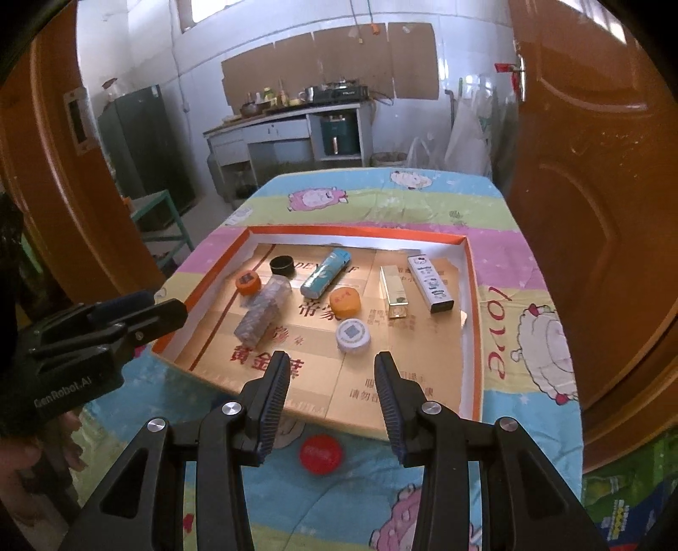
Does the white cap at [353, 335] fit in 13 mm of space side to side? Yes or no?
no
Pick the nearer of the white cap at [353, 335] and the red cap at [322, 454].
the red cap
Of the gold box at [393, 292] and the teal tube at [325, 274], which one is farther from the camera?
the teal tube
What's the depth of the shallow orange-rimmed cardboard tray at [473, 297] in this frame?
22 cm
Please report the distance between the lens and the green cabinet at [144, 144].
170 cm
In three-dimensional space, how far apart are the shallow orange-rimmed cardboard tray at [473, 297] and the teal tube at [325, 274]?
16 cm
